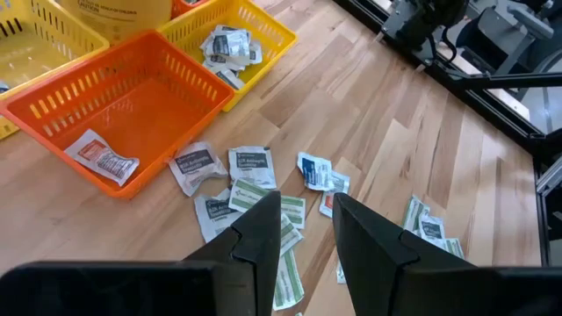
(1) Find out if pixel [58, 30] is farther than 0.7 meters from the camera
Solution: No.
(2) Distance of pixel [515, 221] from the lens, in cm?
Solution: 47.0 centimeters.
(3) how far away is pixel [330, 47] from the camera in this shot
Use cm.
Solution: 51.2 centimeters.
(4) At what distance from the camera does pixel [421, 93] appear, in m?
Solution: 0.556 meters.
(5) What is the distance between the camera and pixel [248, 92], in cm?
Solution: 38.3 centimeters.
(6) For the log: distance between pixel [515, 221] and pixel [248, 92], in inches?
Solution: 19.0 inches.
